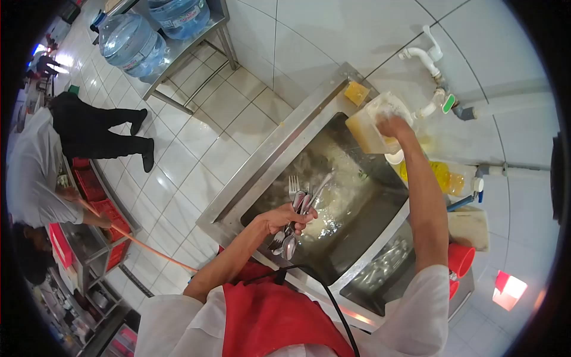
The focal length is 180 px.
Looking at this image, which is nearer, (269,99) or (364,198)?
(364,198)

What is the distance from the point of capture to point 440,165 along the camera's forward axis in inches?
14.00

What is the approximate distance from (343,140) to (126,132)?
1.670 metres

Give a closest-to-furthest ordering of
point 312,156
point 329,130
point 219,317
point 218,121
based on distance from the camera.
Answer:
point 219,317
point 329,130
point 312,156
point 218,121

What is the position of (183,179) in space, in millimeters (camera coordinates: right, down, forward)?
(-789, 9, 1257)

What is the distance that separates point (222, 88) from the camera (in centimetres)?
122.1

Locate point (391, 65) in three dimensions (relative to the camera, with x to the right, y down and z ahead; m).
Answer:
(0.285, -0.304, 0.361)

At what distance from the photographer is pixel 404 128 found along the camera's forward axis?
35.0cm

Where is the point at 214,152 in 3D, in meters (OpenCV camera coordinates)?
(-0.529, -0.189, 1.269)

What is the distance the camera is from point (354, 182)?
0.751 metres

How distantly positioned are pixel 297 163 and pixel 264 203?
0.214 m

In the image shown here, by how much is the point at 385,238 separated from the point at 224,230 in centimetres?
55.4

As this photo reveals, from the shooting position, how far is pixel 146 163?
118.9 centimetres

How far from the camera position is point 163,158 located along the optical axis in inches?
48.12

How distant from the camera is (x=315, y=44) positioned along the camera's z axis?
1.677ft

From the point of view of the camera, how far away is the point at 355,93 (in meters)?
0.460

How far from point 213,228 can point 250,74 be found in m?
1.196

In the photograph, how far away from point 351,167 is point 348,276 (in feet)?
1.441

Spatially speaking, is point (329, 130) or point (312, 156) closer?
point (329, 130)

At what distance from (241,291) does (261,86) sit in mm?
1342

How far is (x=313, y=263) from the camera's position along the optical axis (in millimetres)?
696

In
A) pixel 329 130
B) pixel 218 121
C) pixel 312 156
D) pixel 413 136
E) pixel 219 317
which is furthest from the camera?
pixel 218 121

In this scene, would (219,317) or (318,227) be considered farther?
(318,227)
